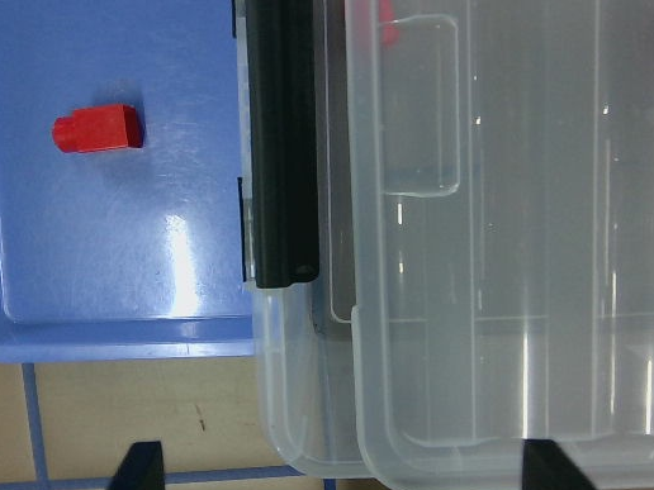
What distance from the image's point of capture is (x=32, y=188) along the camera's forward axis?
1.471ft

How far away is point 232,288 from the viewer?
465 millimetres

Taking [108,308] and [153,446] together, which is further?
[108,308]

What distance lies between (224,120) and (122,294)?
0.160 metres

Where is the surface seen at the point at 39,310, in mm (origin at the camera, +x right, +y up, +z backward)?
(-230, -53, -462)

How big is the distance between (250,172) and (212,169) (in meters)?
0.175

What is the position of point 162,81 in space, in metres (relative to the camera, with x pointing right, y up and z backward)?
(-0.125, 0.125, -0.441)

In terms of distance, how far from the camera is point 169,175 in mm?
451

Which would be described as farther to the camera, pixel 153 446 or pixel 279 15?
pixel 279 15

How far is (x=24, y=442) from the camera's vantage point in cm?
47.7

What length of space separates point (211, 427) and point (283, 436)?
0.666 ft

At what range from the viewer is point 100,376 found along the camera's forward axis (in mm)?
471

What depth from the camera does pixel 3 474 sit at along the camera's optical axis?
480 mm

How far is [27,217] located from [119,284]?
89 millimetres

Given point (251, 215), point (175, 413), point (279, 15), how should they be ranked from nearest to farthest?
point (279, 15), point (251, 215), point (175, 413)

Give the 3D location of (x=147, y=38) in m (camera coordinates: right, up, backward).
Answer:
(-0.136, 0.157, -0.436)

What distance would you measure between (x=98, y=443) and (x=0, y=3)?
0.356 metres

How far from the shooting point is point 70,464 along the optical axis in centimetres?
48.1

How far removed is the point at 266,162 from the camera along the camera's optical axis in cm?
28.0

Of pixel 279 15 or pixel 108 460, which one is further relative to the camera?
pixel 108 460

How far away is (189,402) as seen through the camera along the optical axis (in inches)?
18.78

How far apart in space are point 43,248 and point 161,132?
132 millimetres

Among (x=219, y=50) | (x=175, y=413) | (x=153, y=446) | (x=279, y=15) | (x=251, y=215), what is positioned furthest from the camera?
(x=175, y=413)
